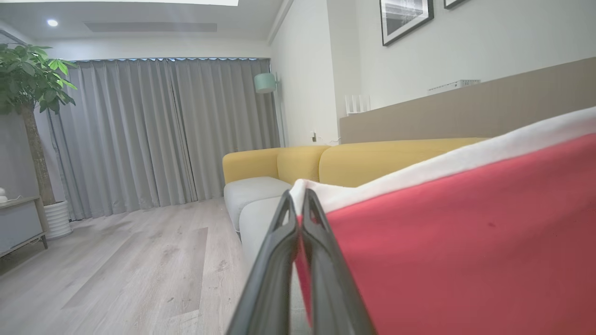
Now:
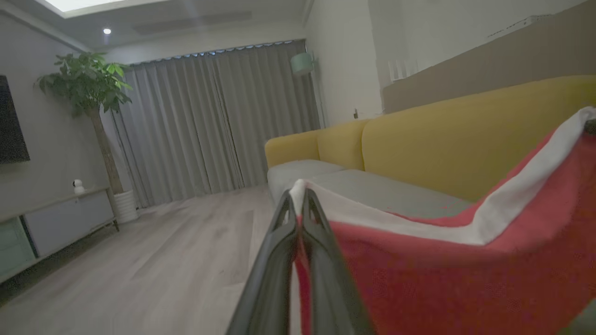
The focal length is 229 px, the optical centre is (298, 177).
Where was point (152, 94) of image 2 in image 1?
[99, 95]
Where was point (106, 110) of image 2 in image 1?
[42, 110]
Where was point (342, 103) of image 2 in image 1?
[302, 126]
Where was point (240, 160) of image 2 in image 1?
[195, 173]
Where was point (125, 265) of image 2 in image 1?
[56, 291]
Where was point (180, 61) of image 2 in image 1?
[135, 64]
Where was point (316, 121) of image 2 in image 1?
[276, 139]
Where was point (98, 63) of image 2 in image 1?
[39, 57]
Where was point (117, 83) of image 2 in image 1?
[59, 82]
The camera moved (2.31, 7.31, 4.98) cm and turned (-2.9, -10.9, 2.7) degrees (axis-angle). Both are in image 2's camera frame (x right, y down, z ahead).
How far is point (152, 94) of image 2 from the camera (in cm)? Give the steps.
In image 1: (99, 95)
Lens distortion: too large to triangulate
Depth by eye ≈ 320.8 cm
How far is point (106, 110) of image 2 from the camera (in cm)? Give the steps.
In image 1: (42, 110)
Lens distortion: too large to triangulate
Depth by eye ≈ 244.7 cm
